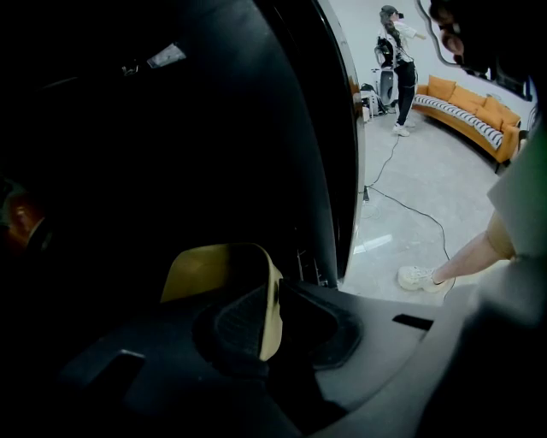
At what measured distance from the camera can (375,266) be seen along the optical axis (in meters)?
0.71

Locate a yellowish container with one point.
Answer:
(214, 269)

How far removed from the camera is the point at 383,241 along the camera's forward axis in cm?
77.4

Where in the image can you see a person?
(397,60)

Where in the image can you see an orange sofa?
(479, 120)

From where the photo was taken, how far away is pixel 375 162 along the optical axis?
1235mm
